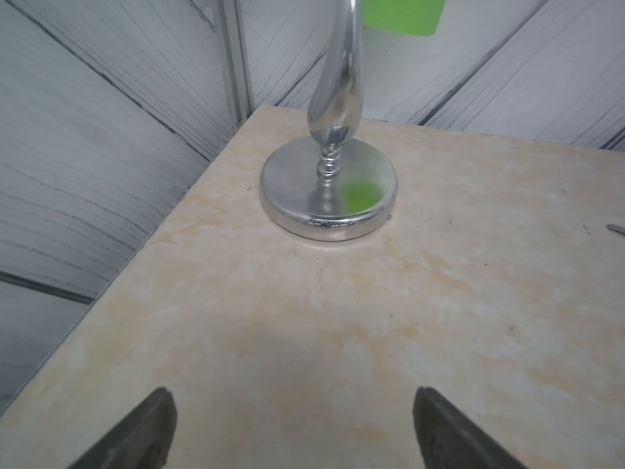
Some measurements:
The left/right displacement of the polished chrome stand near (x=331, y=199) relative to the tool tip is 0.041 m to the right.
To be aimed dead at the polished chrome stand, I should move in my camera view up.
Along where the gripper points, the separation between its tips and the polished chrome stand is 0.169 m.
